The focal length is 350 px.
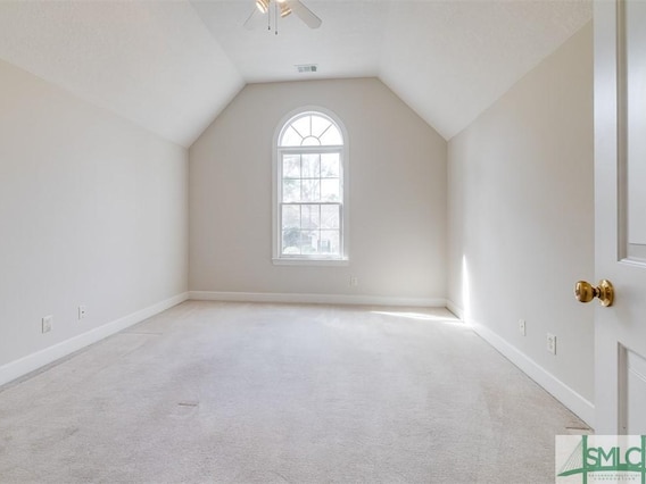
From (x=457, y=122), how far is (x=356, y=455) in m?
3.65

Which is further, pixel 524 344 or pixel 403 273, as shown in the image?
pixel 403 273

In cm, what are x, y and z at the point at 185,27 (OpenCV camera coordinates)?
(-132, -206, 327)

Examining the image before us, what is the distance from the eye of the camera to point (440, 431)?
1.81 meters

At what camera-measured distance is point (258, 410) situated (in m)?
1.97

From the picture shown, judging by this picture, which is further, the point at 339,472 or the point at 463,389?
the point at 463,389

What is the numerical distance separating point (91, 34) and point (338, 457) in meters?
3.31

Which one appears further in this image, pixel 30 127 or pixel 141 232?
pixel 141 232

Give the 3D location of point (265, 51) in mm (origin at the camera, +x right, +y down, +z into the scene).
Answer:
(-678, -2225, 4024)

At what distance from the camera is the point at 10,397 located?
2068 millimetres

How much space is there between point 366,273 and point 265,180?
1965 millimetres

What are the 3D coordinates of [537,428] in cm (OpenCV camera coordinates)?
(111, 98, 186)

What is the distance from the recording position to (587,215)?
198cm

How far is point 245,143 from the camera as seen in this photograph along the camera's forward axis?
4.99 m

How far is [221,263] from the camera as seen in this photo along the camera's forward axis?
197 inches

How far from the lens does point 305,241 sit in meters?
5.05

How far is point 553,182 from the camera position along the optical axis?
90.3 inches

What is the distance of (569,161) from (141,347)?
3.50 meters

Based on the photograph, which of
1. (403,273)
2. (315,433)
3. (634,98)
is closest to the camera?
(634,98)

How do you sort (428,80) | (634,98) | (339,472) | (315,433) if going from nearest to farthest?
(634,98) < (339,472) < (315,433) < (428,80)

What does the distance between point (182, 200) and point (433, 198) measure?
11.5 ft

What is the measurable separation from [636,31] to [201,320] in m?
3.99

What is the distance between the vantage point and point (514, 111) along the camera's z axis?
9.25 ft
